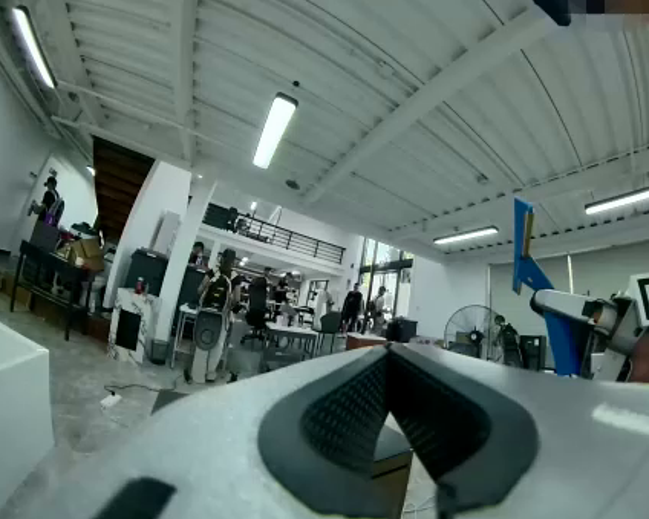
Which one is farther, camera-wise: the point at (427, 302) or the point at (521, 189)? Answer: The point at (427, 302), I'd say.
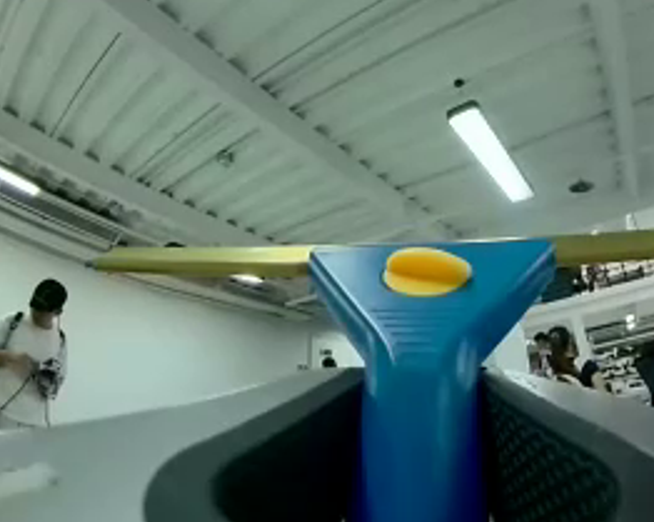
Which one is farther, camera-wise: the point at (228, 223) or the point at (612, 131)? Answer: The point at (228, 223), I'd say.
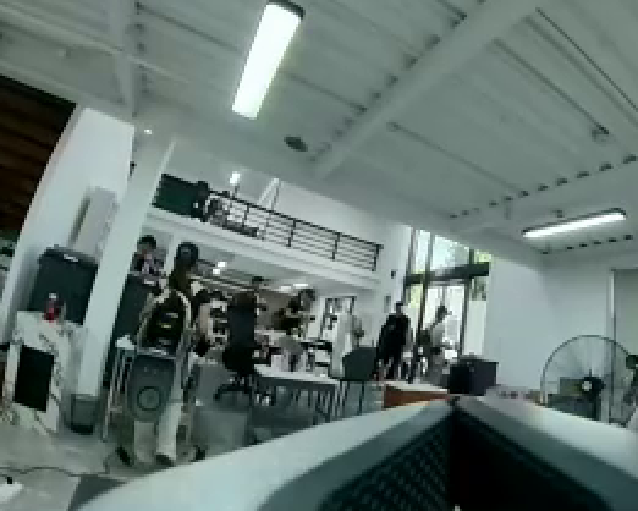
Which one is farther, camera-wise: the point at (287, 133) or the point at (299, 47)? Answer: The point at (287, 133), I'd say.
